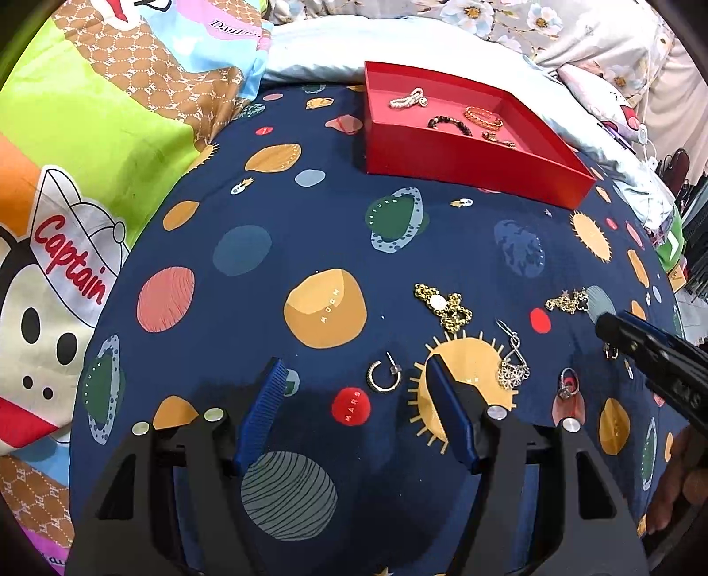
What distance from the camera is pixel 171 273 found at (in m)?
0.155

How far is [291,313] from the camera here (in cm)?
14.7

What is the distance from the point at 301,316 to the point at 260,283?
3.3 centimetres

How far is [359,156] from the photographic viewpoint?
22.6 centimetres

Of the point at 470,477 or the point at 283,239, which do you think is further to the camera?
the point at 283,239

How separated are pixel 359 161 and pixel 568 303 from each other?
21.1 cm

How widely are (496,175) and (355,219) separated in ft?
0.442

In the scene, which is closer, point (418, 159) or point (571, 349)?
point (571, 349)

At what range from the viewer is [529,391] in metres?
0.131

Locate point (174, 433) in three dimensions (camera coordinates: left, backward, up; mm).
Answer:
(58, -65, -47)

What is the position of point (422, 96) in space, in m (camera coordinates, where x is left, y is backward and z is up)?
(-0.102, -0.324, 0.284)

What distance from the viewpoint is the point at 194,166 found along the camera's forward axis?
0.722 ft

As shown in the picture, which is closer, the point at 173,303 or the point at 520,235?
the point at 173,303

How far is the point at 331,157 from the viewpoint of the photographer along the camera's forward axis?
0.732ft

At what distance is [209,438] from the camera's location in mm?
61

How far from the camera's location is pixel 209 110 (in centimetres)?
24.2

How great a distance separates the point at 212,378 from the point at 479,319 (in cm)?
15.6

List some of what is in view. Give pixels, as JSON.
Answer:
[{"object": "ring", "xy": [567, 384]}]
